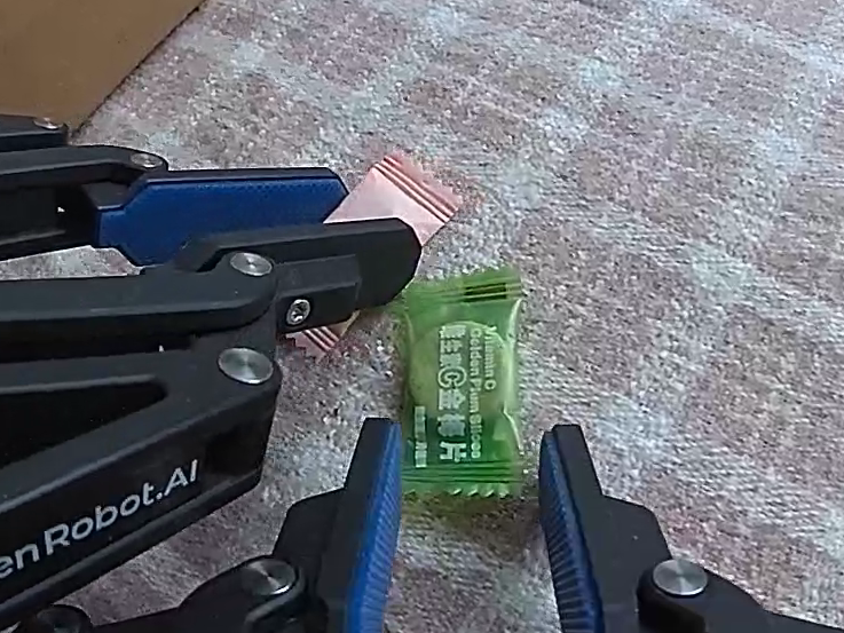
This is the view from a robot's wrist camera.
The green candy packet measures 2.2 centimeters across.
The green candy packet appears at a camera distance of 13.3 centimeters.
